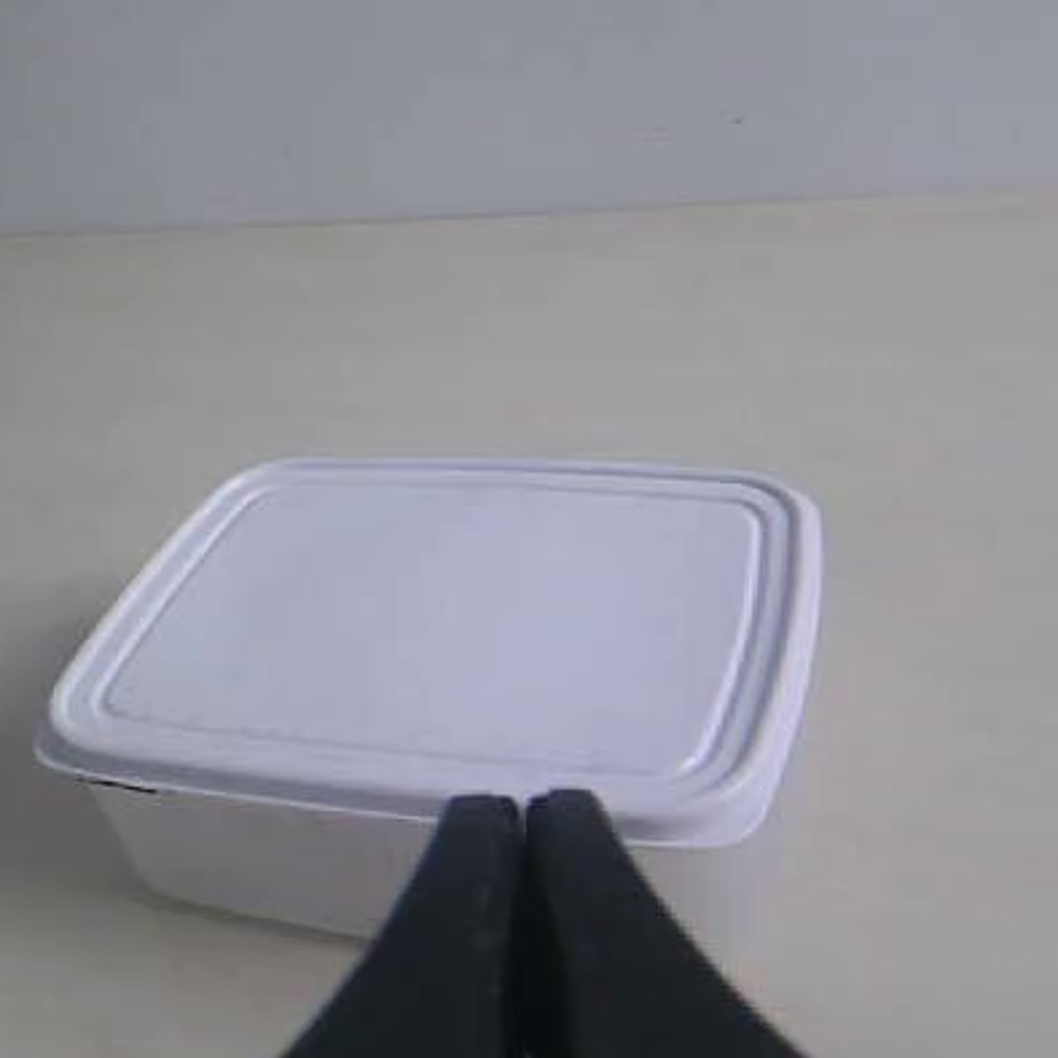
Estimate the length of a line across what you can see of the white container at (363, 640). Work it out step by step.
Real size ≈ 18.7 cm
Edge pixels: (59, 682), (797, 710)
Size in the image = √((797 - 59)² + (710 - 682)²) = 739 px
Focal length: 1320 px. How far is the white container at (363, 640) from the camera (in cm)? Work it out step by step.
Distance from the camera = focal length × real size / size in the image = 1320 × 18.7 / 739 = 33.4 cm
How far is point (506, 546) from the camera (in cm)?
36.8
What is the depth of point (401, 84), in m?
0.699
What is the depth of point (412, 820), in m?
0.297
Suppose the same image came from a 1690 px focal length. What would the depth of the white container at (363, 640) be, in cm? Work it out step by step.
Distance from the camera = focal length × real size / size in the image = 1690 × 18.7 / 739 = 42.8 cm
